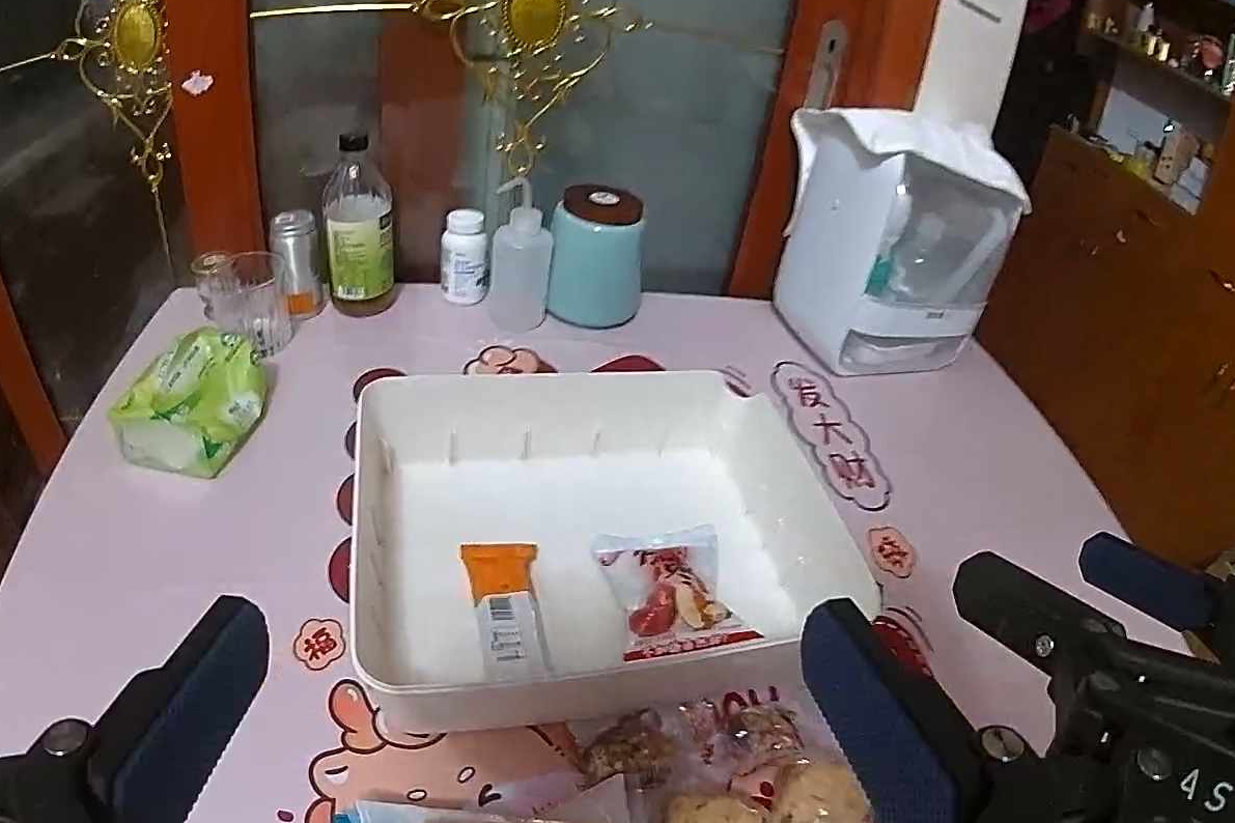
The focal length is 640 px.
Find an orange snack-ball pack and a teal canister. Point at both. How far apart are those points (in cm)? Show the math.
Orange snack-ball pack: pixel (500, 569), depth ≈ 42.5 cm
Teal canister: pixel (597, 223), depth ≈ 61.3 cm
Offset across the image ≈ 31.1 cm
Depth offset = 61.3 - 42.5 = 18.8 cm
Distance = sqrt(offset across the image^2 + depth offset^2) = sqrt(31.1^2 + 18.8^2) = 36.3 cm
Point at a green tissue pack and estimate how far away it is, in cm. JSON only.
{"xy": [195, 405], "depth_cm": 48.5}
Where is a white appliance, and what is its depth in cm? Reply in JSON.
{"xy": [908, 204], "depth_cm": 55.9}
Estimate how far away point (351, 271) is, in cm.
62.5
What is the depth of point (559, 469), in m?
0.523
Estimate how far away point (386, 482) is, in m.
0.483
